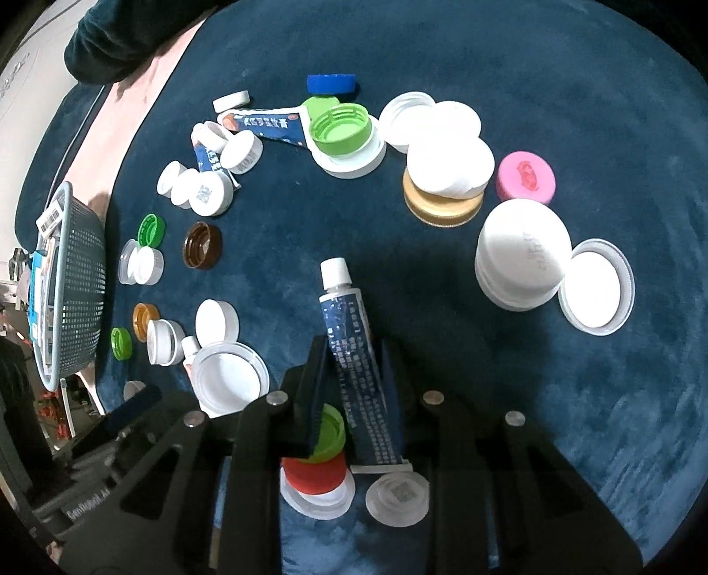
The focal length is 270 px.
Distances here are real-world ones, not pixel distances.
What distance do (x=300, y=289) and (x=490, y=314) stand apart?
0.096 meters

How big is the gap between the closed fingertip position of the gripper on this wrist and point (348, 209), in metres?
0.076

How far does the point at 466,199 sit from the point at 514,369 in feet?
0.271

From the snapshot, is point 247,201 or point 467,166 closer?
point 467,166

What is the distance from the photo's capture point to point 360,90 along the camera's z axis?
0.150 m

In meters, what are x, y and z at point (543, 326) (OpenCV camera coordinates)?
(0.091, 0.021, 0.105)

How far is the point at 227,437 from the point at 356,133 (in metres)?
0.139

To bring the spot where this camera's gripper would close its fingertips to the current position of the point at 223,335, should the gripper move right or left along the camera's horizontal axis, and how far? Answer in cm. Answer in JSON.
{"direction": "left", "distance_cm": 7.4}

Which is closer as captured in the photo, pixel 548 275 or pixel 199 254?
pixel 548 275

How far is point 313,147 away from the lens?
142 millimetres

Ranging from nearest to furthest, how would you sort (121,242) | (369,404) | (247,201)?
(369,404) < (247,201) < (121,242)

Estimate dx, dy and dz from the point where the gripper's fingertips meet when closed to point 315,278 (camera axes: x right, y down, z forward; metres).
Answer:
(-0.020, -0.039, 0.012)

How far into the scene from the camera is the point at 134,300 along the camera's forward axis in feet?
0.640

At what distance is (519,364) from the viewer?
0.108m

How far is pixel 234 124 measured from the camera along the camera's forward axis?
0.550 ft

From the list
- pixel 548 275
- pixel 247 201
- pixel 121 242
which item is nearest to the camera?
pixel 548 275

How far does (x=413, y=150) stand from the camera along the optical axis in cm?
10.8

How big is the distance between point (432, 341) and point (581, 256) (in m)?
0.085

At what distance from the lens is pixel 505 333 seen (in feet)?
0.365

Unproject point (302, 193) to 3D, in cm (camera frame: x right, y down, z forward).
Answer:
(-2.9, -5.1, 15.0)

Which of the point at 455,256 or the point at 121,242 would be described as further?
the point at 121,242

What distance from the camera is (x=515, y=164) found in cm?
10.3

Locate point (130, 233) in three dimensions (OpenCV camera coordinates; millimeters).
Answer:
(-236, -53, 217)

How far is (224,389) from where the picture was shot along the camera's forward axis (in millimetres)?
132

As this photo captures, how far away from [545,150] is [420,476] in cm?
18.5

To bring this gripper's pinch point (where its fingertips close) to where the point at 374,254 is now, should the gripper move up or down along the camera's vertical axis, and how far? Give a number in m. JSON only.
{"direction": "up", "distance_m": 0.051}

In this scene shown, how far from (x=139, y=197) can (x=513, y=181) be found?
33.3 cm
